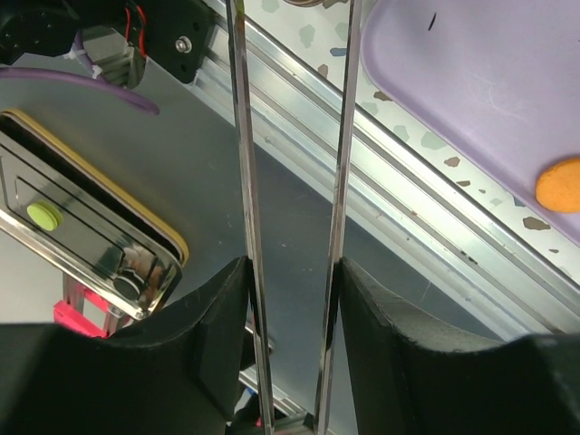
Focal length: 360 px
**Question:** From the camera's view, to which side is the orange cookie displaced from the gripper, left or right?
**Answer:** right

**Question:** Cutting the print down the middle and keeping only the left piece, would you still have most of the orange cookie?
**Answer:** no

